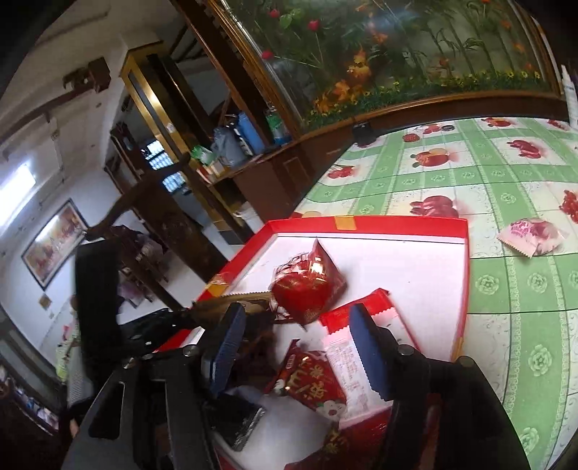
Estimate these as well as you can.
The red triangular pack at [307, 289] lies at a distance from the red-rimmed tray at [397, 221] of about 4.5 inches.
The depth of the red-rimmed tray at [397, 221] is 7.9 inches.
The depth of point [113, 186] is 131.3 inches.
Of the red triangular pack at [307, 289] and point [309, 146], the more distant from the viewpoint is point [309, 146].
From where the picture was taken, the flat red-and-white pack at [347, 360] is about 4.6 inches away.
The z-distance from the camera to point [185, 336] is 9.1 inches.
